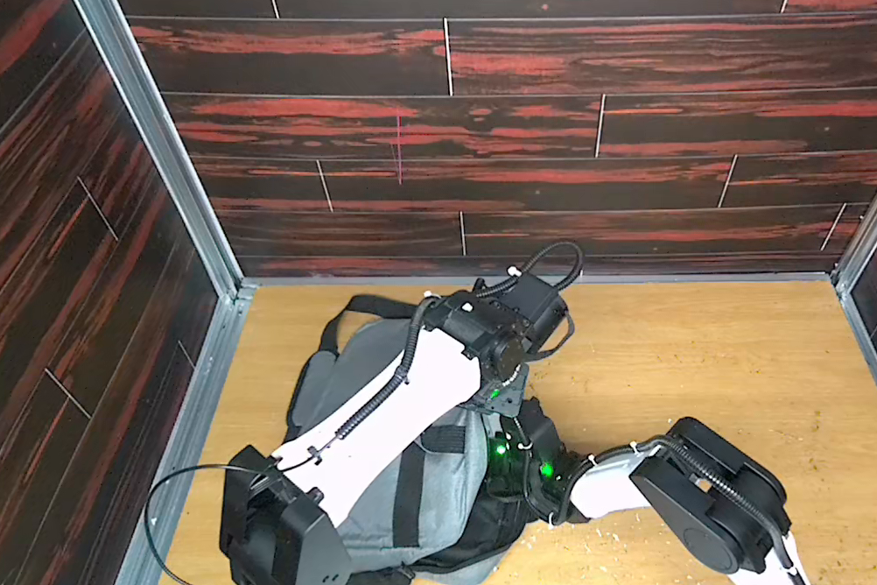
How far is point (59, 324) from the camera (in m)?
0.797
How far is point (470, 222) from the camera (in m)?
1.141
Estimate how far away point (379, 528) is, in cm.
80.3
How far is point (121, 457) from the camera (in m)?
0.932
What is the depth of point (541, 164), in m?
1.036
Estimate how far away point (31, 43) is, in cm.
74.9
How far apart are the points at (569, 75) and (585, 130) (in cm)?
9.6
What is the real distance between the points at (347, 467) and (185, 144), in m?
0.792
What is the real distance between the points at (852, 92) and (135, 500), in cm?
123.3
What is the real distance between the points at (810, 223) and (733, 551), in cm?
79.8
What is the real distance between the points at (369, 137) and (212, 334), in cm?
50.3
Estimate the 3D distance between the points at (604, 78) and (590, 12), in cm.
9.6
